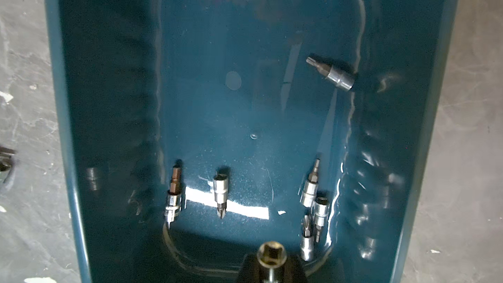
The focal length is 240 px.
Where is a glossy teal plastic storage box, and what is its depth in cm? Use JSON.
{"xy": [191, 12], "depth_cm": 15.3}
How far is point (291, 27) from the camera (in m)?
0.156
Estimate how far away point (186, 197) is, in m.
0.181
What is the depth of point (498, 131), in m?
0.179
